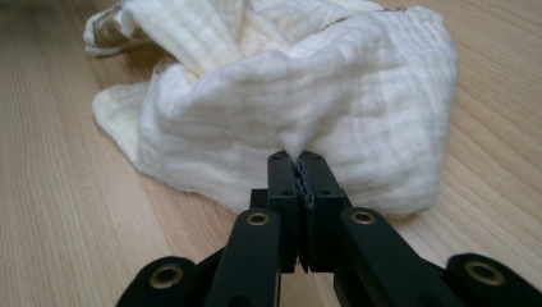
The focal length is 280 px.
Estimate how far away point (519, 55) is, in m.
0.170
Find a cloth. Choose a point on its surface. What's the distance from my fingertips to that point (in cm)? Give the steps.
Where the fingertips would meet: pixel (292, 169), depth: about 11.2 cm
Cloth: pixel (318, 76), depth: about 9.8 cm
Ahead = object depth - fingertip depth = 9.8 - 11.2 = -1.4 cm
Right of the fingertips: about 0.8 cm
Down from the fingertips: about -3.4 cm
Distance = sqrt(ahead^2 + right^2 + down^2) = sqrt((-1.4)^2 + 0.8^2 + (-3.4)^2) = 3.8 cm
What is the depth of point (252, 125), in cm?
10.4
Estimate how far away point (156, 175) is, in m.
0.135
